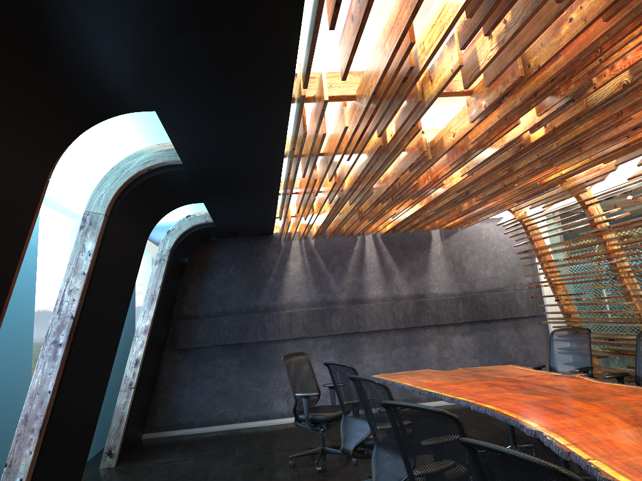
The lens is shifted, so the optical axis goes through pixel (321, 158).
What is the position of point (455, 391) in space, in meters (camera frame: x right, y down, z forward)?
(1.35, 2.33, 5.50)

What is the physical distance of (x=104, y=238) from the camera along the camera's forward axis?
472 centimetres

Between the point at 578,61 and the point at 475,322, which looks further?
the point at 475,322

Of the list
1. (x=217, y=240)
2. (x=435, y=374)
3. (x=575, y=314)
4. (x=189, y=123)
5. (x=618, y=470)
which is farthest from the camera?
(x=217, y=240)

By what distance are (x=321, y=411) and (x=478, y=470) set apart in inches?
188

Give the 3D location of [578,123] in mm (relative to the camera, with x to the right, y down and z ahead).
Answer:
(1996, -267, 4263)

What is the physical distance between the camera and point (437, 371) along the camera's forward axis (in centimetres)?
717

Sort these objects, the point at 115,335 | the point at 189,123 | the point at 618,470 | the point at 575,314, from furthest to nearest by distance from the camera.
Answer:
the point at 575,314
the point at 115,335
the point at 189,123
the point at 618,470

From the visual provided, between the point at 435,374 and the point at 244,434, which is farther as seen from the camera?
the point at 244,434

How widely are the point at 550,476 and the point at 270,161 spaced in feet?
11.8

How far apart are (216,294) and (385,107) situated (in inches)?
267

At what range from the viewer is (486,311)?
31.8ft

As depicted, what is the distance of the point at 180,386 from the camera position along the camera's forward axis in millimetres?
8887

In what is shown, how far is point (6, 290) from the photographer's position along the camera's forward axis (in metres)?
3.13

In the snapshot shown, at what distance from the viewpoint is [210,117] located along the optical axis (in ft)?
12.3

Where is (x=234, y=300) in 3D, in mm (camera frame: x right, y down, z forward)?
(-1464, 2418, 9340)

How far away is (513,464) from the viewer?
1791 millimetres

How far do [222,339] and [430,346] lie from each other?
3533 millimetres

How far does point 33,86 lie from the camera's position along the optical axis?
2.74 metres

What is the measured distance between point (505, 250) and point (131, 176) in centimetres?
744

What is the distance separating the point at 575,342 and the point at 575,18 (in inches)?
210

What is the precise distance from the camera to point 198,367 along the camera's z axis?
29.5ft

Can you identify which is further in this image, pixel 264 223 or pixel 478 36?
pixel 264 223
